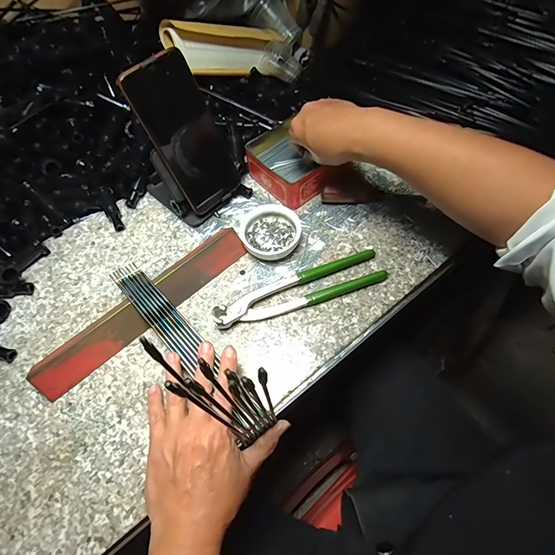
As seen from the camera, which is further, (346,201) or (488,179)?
(346,201)

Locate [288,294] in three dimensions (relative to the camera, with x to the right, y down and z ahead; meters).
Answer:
(0.013, 0.019, 0.405)

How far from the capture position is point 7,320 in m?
0.406

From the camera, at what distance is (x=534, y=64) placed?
471 millimetres

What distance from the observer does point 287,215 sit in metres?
0.436

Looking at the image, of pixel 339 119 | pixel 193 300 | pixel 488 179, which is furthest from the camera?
pixel 193 300

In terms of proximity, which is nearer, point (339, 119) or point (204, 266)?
point (339, 119)

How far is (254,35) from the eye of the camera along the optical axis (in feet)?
1.891

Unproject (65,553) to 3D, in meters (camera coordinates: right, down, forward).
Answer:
(-0.178, 0.232, 0.294)

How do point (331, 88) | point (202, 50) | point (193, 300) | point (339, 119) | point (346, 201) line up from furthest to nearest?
point (331, 88) → point (202, 50) → point (346, 201) → point (193, 300) → point (339, 119)

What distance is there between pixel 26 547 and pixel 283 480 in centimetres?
73.1

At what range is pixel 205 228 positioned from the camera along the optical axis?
0.458 meters

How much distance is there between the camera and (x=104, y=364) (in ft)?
1.225

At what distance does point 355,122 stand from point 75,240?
0.377 meters

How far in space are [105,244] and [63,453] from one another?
245 mm

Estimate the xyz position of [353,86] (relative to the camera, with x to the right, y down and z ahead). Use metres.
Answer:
(0.123, -0.311, 0.570)

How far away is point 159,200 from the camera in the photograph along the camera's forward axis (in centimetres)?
49.0

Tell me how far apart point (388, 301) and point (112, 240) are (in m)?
0.355

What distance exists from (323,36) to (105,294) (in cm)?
57.0

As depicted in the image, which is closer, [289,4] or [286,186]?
[286,186]

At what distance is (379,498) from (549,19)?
62.2 centimetres

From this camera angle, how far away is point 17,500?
31.4 cm

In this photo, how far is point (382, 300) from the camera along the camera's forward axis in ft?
1.296
